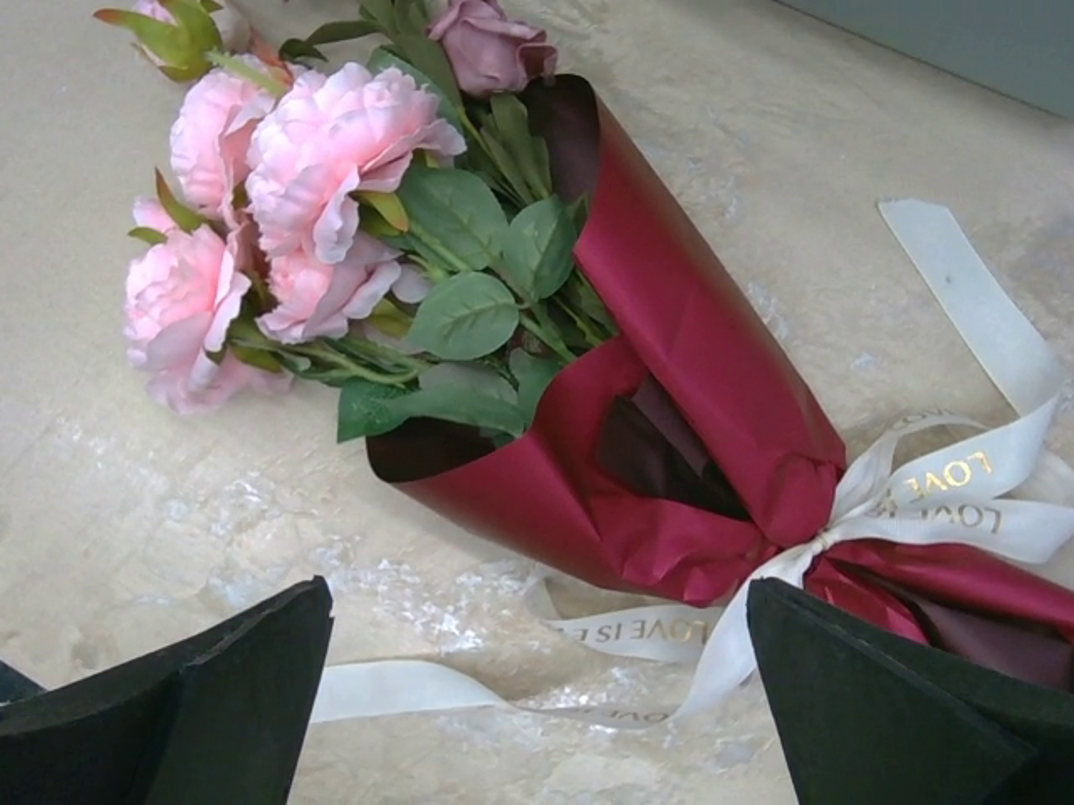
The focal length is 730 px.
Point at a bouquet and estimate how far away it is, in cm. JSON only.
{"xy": [430, 250], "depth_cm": 27.0}
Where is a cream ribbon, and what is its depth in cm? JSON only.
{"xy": [989, 493], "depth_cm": 29.1}
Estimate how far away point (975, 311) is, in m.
0.315
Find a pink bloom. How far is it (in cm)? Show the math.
Location: (336, 141)
Edge pixels: (258, 225), (414, 83)
Size in pixels = sqrt((414 - 258)^2 + (225 - 83)^2) = 211 px
Real size: about 7.0 cm
Depth = focal length * real size / size in pixels = 730 * 7.0 / 211 = 24.2 cm
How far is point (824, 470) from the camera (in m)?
0.280
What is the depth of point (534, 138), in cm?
29.5
